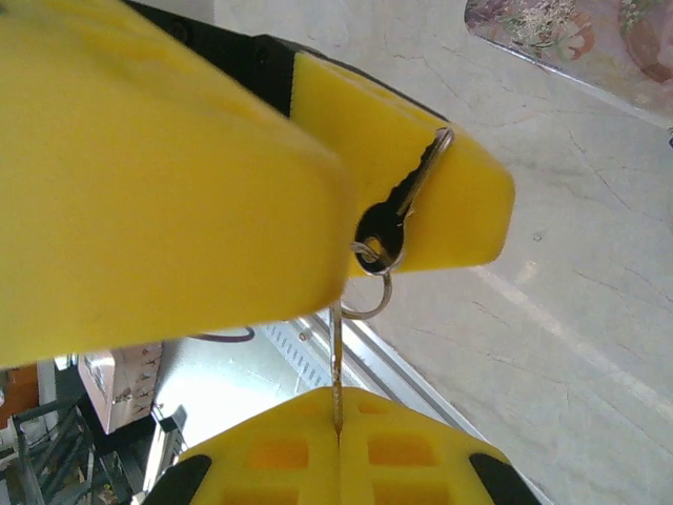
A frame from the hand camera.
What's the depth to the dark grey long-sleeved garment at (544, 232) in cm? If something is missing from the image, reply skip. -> skip
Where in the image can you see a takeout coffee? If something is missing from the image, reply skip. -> skip
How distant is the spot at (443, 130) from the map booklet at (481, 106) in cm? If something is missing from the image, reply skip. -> skip
